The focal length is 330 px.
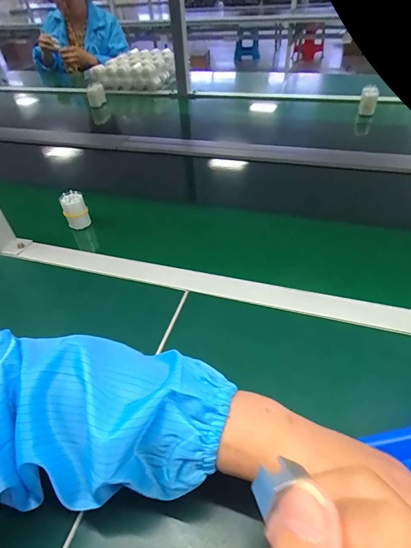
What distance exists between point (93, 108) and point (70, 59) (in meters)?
0.638

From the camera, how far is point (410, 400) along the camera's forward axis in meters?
0.406

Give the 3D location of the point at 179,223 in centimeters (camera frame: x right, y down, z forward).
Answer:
(-6.8, -13.0, 84.7)

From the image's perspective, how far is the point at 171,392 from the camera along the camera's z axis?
219mm

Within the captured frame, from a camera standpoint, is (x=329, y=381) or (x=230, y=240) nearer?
(x=329, y=381)

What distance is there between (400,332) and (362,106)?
2.693 feet

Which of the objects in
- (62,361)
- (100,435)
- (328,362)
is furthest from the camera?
(328,362)

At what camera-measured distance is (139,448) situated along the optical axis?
234mm

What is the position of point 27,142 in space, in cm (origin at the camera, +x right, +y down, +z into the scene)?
(-56.8, -42.0, 105.1)

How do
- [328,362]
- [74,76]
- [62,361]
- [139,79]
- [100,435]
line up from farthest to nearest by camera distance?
[74,76] > [139,79] > [328,362] > [62,361] > [100,435]

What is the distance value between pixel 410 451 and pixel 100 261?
0.461 meters

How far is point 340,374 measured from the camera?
0.425 metres

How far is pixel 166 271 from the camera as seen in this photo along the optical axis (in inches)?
19.79

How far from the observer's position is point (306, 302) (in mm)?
442

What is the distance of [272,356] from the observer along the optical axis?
42.9 cm

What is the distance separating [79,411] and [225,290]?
0.271 metres

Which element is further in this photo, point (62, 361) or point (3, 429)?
point (62, 361)

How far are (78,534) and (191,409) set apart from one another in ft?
0.544

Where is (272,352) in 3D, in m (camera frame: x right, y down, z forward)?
(0.087, 0.102, 0.430)

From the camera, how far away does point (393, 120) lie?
100.0 centimetres

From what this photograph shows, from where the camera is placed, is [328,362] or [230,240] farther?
[230,240]

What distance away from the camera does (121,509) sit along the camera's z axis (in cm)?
28.9
